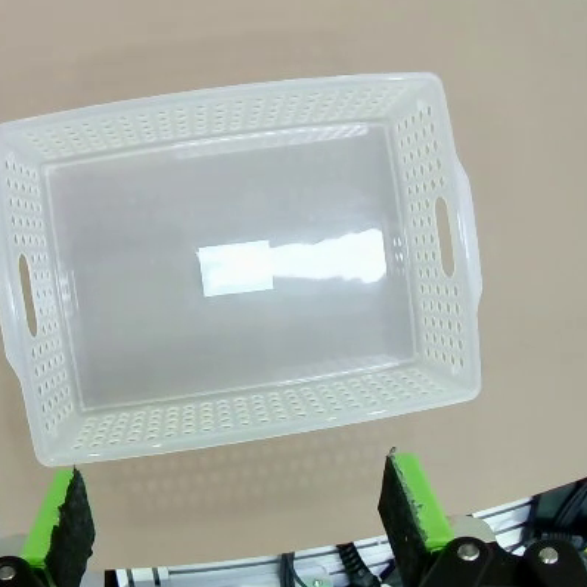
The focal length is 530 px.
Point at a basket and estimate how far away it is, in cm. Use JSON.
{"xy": [220, 102], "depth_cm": 31.4}
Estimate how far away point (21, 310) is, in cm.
31.4
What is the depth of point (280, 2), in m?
0.367
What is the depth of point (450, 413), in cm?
39.9
